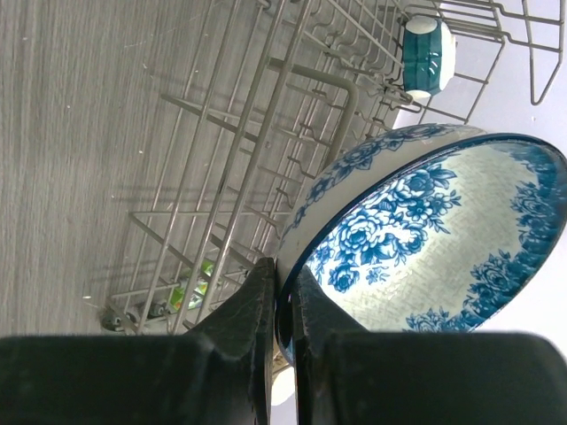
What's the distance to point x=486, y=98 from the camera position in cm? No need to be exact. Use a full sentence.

Point x=486, y=98 has a depth from the camera of 71 cm.

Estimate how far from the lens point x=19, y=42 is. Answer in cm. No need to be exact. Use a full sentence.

Point x=19, y=42 is at a depth of 26 cm.

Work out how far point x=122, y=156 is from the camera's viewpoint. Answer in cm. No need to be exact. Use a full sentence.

From where the picture was taken, point x=122, y=156 is about 35 cm away.

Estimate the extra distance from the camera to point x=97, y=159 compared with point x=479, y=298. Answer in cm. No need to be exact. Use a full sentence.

Relative to point x=479, y=298, point x=97, y=159 is further back by 16 cm.

